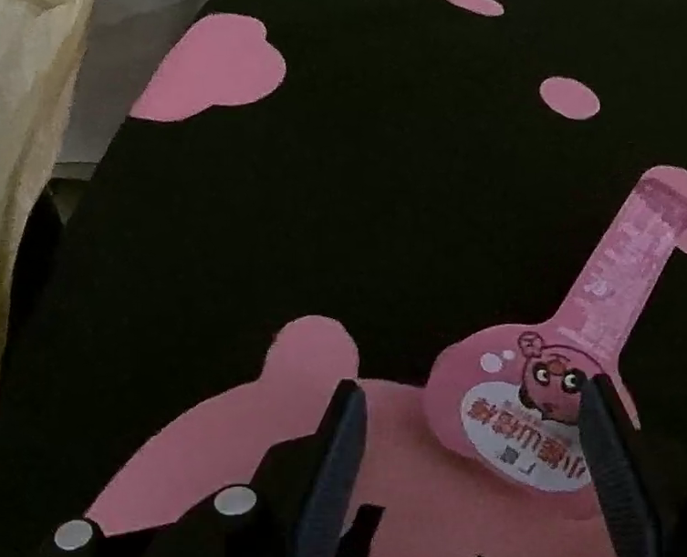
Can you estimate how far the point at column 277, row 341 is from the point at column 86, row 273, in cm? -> Approximately 6.4 cm.
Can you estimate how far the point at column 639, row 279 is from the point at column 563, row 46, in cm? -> Approximately 14.8 cm.
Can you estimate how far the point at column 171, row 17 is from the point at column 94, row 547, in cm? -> Approximately 49.4 cm.
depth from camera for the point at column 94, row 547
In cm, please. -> Approximately 7.4 cm.
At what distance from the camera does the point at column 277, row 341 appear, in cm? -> Approximately 14.6 cm.
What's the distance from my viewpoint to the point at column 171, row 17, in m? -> Approximately 0.464 m.
